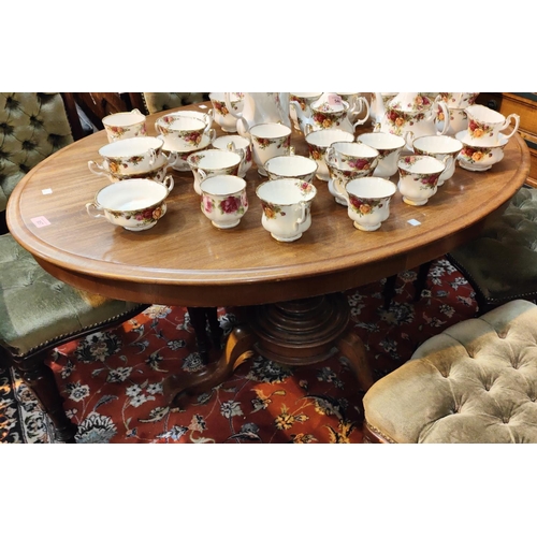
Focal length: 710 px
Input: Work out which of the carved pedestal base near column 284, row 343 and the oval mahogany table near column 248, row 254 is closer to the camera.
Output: oval mahogany table
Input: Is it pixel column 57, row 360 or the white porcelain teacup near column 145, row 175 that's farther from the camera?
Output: pixel column 57, row 360
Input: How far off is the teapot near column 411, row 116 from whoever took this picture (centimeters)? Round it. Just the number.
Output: 147
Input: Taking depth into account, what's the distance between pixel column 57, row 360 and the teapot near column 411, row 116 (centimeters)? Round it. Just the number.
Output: 109
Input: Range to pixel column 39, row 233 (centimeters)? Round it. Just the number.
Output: 130
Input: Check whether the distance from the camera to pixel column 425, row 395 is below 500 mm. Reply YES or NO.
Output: NO
